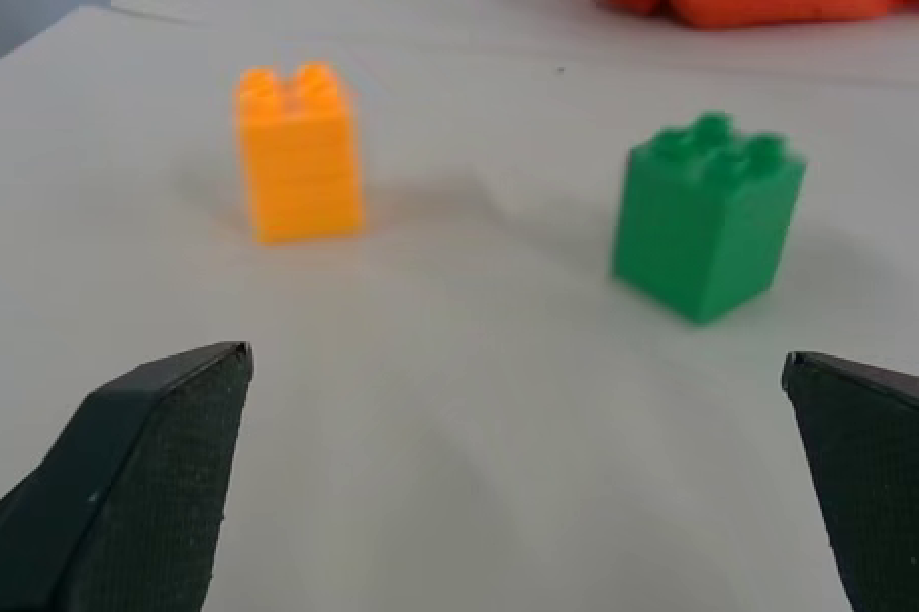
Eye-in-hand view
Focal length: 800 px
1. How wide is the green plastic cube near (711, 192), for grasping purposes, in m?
0.042 metres
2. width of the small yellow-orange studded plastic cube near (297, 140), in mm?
30 millimetres
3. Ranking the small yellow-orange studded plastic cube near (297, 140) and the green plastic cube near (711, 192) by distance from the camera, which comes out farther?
the small yellow-orange studded plastic cube
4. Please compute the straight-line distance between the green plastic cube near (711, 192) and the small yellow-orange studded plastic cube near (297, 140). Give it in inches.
4.3 inches
